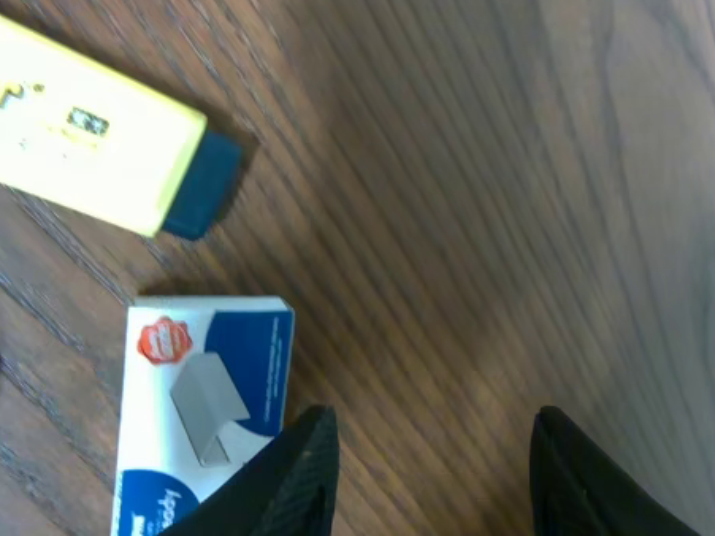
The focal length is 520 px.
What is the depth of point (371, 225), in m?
0.131
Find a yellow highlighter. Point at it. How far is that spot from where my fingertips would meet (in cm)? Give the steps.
Where the fingertips would meet: pixel (426, 433), depth ~ 9.5 cm
Yellow highlighter: pixel (40, 121), depth ~ 8.3 cm
Forward = object depth - fingertip depth = 8.3 - 9.5 = -1.2 cm
Right of the fingertips ~ -6.3 cm
Down from the fingertips ~ -5.5 cm
Total distance = sqrt(forward**2 + right**2 + down**2) = sqrt((-1.2)**2 + (-6.3)**2 + (-5.5)**2) = 8.4 cm
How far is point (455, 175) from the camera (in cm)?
14.2
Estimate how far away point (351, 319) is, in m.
0.131
